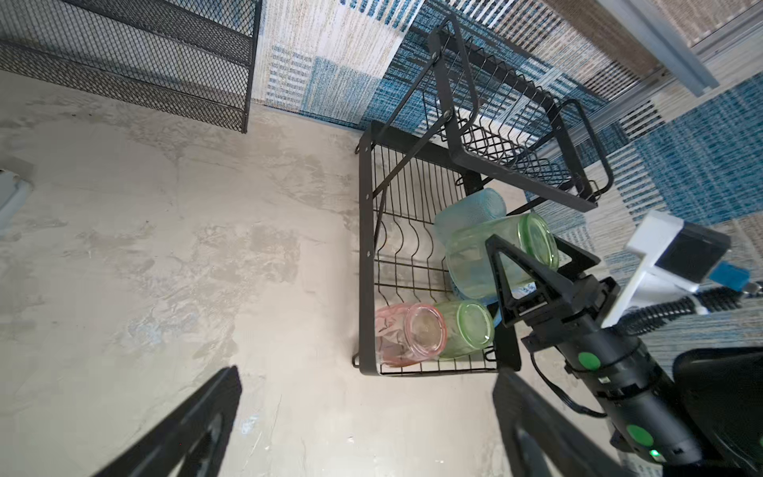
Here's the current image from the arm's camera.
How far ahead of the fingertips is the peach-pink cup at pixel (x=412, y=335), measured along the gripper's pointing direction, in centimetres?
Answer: 17.3 centimetres
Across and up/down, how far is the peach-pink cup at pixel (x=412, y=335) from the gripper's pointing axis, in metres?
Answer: Right by 0.053 metres; down by 0.163 metres
